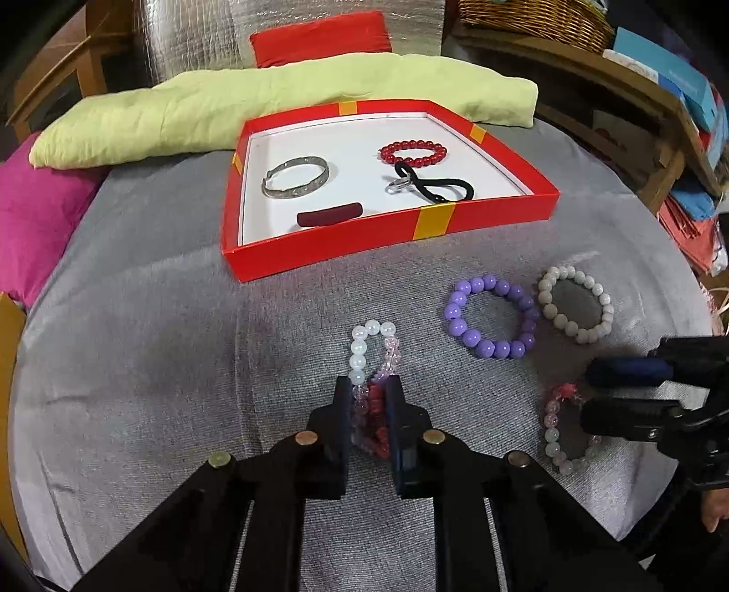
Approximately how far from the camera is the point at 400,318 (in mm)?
150

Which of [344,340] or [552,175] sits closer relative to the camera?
[344,340]

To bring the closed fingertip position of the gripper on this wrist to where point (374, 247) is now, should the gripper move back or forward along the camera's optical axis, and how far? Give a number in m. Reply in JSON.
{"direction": "forward", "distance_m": 0.048}

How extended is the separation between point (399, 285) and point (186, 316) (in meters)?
0.136

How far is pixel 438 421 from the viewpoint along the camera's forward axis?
11.9 cm

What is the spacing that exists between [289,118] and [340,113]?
0.225 ft

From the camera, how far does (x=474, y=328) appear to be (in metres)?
0.143

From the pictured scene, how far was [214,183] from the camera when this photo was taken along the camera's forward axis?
0.246 m

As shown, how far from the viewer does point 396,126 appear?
0.980 feet

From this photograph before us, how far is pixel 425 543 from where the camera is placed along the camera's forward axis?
0.295ft

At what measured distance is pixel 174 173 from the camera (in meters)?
0.270

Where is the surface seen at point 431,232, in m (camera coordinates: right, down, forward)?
(0.046, -0.054, 0.181)

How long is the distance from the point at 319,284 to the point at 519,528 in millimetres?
152

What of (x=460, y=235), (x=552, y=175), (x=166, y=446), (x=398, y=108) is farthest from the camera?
(x=398, y=108)

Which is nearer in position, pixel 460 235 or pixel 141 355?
pixel 141 355

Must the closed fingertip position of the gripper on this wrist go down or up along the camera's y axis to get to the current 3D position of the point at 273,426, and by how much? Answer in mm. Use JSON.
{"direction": "down", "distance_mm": 18}

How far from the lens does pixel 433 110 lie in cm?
31.2

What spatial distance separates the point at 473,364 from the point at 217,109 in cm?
38.7

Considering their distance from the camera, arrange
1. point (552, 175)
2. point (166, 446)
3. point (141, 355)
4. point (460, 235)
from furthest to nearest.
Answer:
point (552, 175) → point (460, 235) → point (141, 355) → point (166, 446)

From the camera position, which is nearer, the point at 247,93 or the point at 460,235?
the point at 460,235

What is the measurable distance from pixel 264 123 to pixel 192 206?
6.34 inches

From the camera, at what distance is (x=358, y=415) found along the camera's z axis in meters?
0.118

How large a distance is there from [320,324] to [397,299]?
4.5 cm

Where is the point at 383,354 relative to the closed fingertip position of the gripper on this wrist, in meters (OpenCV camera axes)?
(0.010, -0.014, 0.007)

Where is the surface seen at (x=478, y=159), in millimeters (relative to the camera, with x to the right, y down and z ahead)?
(124, -166, 252)

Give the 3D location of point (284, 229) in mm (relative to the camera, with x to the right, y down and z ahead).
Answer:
(-57, -61, 192)

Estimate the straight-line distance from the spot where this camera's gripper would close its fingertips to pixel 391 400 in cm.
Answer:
3.3
